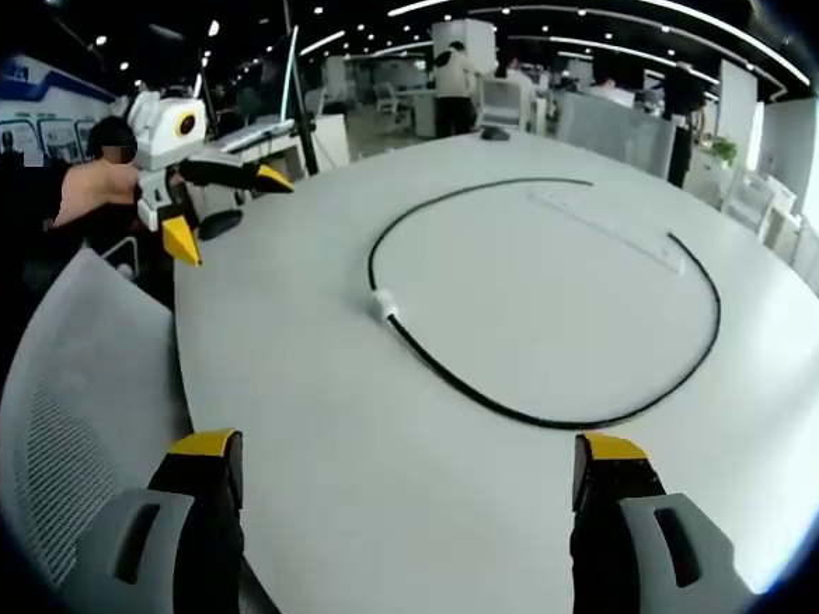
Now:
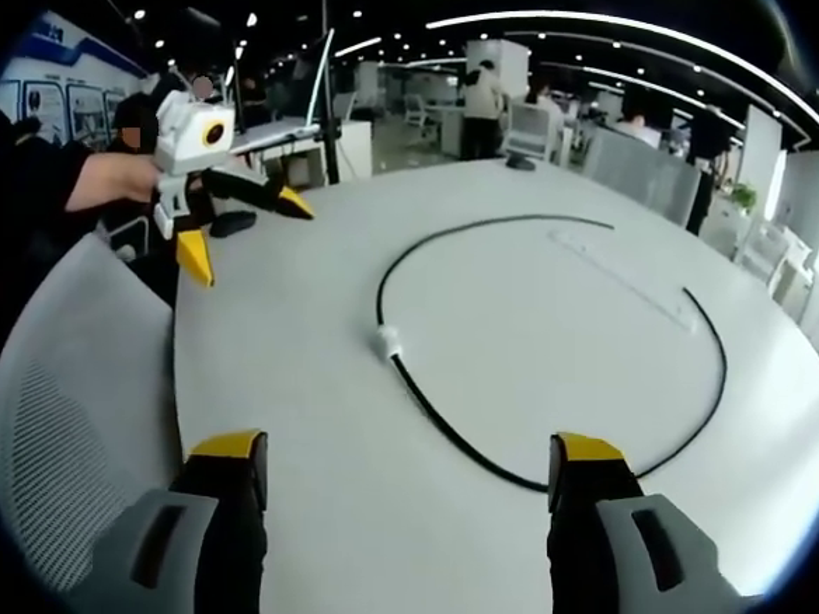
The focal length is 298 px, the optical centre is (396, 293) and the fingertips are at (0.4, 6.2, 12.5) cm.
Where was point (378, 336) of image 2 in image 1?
[374, 300]
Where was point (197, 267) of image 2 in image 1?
[184, 251]
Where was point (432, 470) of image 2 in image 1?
[440, 419]
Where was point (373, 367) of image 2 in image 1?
[371, 330]
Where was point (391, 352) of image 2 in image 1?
[387, 313]
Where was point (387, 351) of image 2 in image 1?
[383, 312]
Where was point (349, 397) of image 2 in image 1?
[351, 359]
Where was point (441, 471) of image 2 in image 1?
[448, 419]
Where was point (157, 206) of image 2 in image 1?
[140, 202]
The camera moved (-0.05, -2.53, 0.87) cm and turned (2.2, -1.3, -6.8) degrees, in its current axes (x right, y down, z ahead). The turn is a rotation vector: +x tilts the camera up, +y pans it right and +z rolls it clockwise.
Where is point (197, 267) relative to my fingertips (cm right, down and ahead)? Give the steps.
Same point in image 1: (184, 251)
Lens distortion: too large to triangulate
Depth: about 18.0 cm
Right of the camera: about -14.4 cm
Down from the camera: about -1.9 cm
From the fingertips = (right, down, depth) - fingertips = (-14.4, -1.9, 18.0) - (0.4, 6.2, 12.5) = (-14.8, -8.1, 5.5) cm
Between the fingers? no
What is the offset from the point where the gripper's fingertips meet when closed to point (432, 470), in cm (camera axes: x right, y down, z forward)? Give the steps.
Same point in image 1: (440, 419)
Lens distortion: too large to triangulate
Depth: about 18.6 cm
Right of the camera: about 2.6 cm
Down from the camera: about 12.7 cm
From the fingertips = (right, down, depth) - fingertips = (2.6, 12.7, 18.6) - (0.4, 6.2, 12.5) = (2.2, 6.5, 6.1) cm
Between the fingers? no
